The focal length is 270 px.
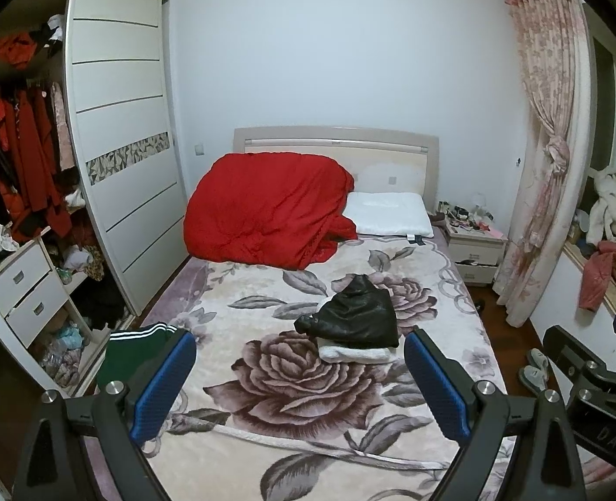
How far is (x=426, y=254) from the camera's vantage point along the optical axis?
1.361 m

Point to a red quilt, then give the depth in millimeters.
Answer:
[270,211], 1352 millimeters

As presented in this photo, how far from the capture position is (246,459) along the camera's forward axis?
0.532 m

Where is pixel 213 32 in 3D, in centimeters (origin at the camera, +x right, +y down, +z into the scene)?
(-66.7, -160.1, 138.7)

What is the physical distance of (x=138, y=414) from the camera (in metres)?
0.066

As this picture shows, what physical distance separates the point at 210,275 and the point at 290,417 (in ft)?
2.619

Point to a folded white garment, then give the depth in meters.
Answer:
(353, 354), 0.788 meters

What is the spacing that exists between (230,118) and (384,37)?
4.092ft

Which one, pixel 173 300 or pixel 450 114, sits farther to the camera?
pixel 450 114

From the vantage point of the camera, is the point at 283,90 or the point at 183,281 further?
the point at 283,90

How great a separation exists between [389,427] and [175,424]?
0.619m

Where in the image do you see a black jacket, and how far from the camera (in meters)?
(355, 320), 0.814 meters

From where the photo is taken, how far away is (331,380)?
30.18 inches

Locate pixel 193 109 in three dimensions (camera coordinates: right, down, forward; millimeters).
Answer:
(-868, -1089, 1725)

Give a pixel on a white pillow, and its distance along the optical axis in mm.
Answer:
(388,219), 1538 mm

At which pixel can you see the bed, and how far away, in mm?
(297, 460), 538 mm

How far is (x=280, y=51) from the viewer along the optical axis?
1.460 m

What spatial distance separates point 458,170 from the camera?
169.5cm

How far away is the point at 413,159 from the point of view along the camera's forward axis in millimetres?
1646

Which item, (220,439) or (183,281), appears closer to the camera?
(220,439)

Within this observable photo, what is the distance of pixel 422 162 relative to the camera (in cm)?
164.6

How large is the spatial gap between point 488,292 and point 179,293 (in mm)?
2060
